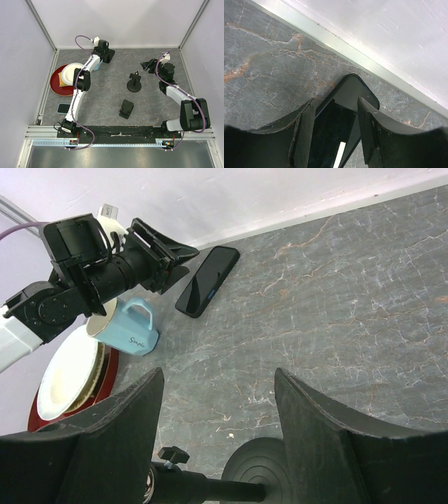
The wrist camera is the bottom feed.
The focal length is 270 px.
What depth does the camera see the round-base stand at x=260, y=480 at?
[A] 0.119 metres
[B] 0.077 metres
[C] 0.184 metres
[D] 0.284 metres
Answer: [D] 0.284 metres
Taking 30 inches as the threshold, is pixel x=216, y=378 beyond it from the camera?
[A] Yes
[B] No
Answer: [B] No
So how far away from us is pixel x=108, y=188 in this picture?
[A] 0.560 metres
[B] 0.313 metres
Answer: [A] 0.560 metres
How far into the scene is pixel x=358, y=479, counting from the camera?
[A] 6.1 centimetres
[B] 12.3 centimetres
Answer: [A] 6.1 centimetres
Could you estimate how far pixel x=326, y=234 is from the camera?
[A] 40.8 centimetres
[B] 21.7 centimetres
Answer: [A] 40.8 centimetres
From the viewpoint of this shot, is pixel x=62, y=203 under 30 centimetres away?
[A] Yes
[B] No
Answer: [B] No
